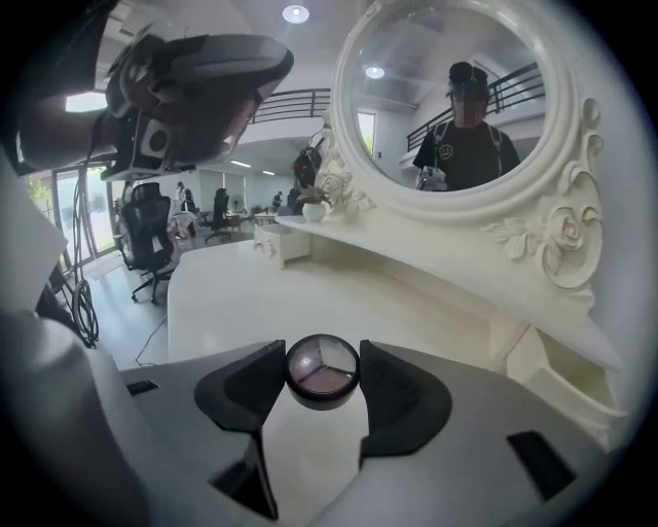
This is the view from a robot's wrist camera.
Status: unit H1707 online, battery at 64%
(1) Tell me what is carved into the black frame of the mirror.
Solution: The mirror's frame is white, not black, and it has carved flowers and leaves.
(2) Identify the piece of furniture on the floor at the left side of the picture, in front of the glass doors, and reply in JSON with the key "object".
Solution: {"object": "black office chair"}
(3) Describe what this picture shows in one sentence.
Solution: A gripper holds a small round item with a three-part top in front of a white vanity with an ornate mirror, in which a person in a dark cap and T-shirt is reflected, with an office-like room in the background.
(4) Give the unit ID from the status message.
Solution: H1707
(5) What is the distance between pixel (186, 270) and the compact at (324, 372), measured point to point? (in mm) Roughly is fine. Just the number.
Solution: 413
